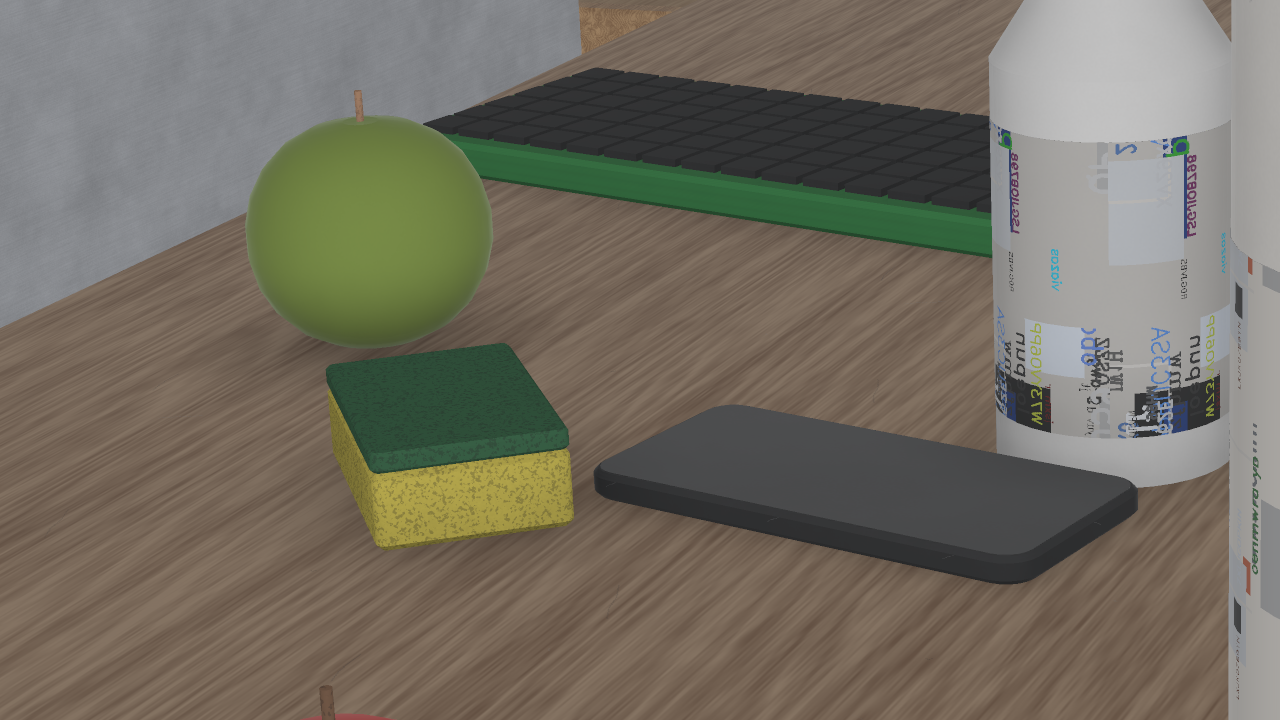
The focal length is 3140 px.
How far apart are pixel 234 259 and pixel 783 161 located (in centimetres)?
21.0

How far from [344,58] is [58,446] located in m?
0.877

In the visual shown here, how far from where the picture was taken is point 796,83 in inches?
54.49

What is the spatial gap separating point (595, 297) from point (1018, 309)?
0.782ft

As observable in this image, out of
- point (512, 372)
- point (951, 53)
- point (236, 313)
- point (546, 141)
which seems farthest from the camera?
point (951, 53)

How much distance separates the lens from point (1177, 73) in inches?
33.54

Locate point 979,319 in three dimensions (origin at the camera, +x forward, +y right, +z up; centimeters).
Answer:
(104.3, 11.3, 1.3)

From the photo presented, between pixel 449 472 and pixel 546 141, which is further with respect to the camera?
pixel 546 141

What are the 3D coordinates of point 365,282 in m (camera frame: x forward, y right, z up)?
(1.009, -0.088, 0.025)

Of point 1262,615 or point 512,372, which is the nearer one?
point 1262,615

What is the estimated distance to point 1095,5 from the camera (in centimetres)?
85.6

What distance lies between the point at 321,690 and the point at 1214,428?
376mm

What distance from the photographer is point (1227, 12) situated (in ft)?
4.839

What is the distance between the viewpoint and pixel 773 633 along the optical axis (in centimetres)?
80.0

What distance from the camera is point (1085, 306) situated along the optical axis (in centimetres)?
87.1

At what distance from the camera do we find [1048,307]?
0.877 metres

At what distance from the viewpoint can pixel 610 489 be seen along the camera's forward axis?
896 mm
